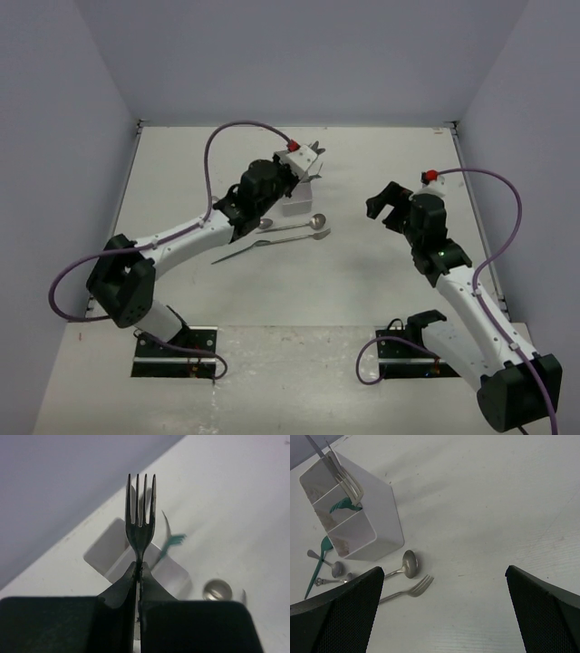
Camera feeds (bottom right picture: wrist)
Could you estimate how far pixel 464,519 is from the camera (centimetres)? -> 34.2 cm
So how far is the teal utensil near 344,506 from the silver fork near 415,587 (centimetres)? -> 18.4 cm
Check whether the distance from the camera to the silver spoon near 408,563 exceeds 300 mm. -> yes
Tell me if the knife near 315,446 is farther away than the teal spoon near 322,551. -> no
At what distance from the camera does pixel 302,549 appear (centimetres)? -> 57.6 cm
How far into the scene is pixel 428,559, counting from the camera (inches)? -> 14.4 in
